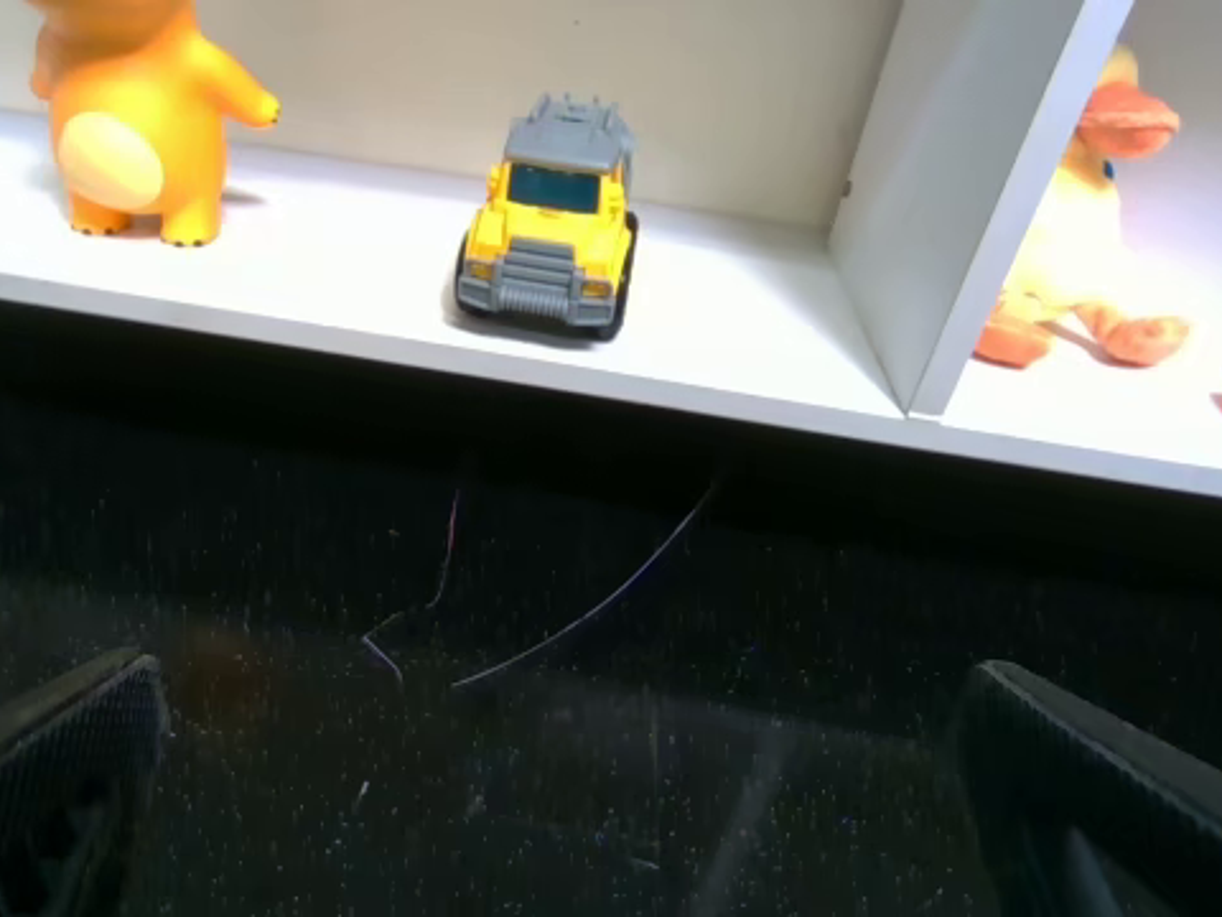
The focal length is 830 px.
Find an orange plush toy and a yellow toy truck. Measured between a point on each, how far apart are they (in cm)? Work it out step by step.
Orange plush toy: at (138, 80), depth ≈ 30.5 cm
Yellow toy truck: at (546, 253), depth ≈ 28.0 cm
Gap across the image ≈ 16.7 cm
Depth gap = 30.5 - 28.0 = 2.5 cm
Distance = √(gap across the image² + depth gap²) = √(16.7² + 2.5²) = 16.9 cm
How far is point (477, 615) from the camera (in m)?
0.317
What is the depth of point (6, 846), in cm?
7.5
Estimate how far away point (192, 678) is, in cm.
27.9
